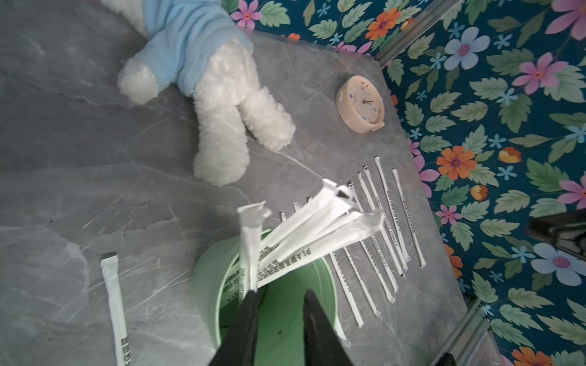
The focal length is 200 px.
> How far across, left or right, is the blue shirt near (190,27) from the jaws (mm)? Roughly is fine. Digits only. Positive means right.
-107
> How far in front of the end effector tip, along its axis, is the blue shirt near (190,27) (mm)? Roughly is fine. Digits only.
225
> camera image wise should i go up or down to be aiming at the blue shirt near (190,27)
up
